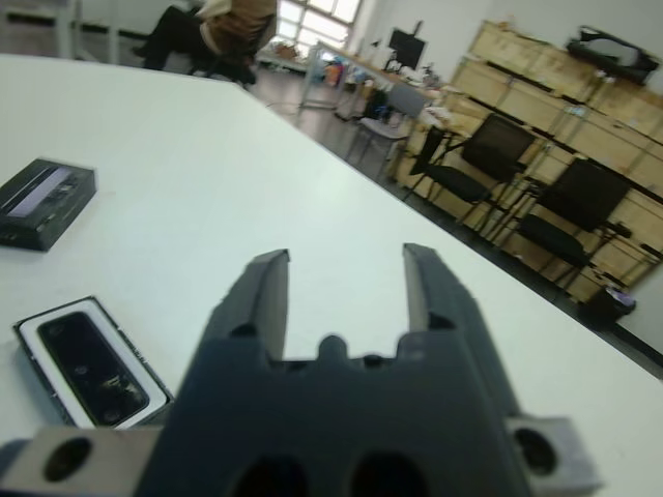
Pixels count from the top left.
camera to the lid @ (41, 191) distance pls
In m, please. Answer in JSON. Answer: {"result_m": 0.27}
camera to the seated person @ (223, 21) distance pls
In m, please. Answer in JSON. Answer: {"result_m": 1.98}
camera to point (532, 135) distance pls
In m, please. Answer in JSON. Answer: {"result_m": 2.03}
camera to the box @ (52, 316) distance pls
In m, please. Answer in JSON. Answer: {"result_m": 0.20}
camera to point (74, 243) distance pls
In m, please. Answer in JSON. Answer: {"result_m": 0.27}
